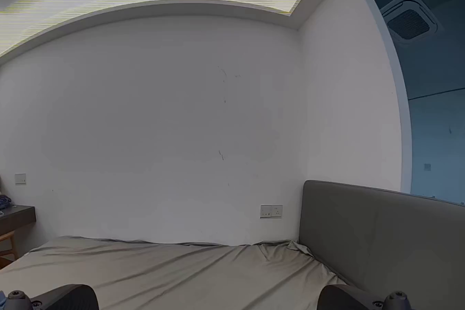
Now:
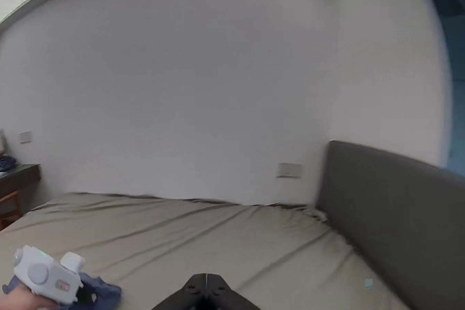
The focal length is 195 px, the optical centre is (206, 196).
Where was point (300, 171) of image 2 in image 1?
[281, 211]
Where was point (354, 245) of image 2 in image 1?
[336, 272]
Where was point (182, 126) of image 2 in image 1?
[171, 176]
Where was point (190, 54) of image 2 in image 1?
[177, 108]
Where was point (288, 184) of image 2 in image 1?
[271, 223]
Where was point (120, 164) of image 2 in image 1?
[114, 211]
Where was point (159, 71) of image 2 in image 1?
[149, 125]
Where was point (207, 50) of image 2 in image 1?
[192, 104]
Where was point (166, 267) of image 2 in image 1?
[164, 305]
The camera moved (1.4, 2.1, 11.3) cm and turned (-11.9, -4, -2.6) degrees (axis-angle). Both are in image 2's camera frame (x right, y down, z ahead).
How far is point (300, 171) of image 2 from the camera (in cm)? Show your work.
In image 1: (281, 211)
Lens distortion: too large to triangulate
Depth ≈ 125.9 cm
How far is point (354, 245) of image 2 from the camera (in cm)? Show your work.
In image 1: (336, 272)
Lens distortion: too large to triangulate
Depth ≈ 80.9 cm
